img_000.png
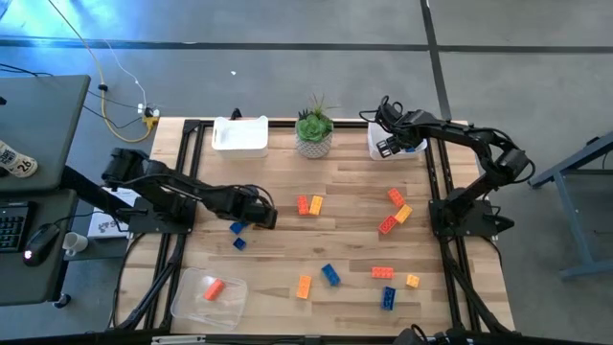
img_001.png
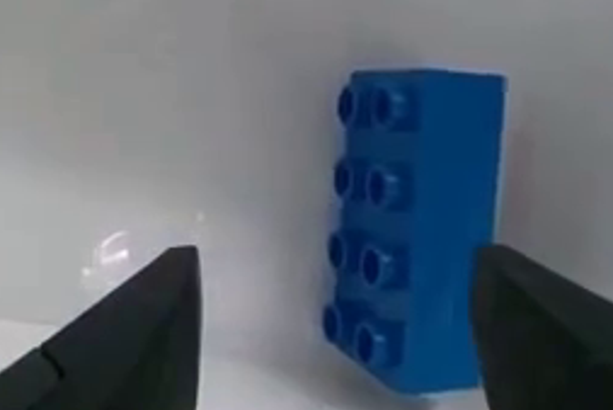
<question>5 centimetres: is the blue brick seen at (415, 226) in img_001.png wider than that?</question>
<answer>No.</answer>
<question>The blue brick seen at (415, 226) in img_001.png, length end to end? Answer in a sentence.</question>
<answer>Measured end to end, the blue brick seen at (415, 226) in img_001.png is approximately 6.8 centimetres.</answer>
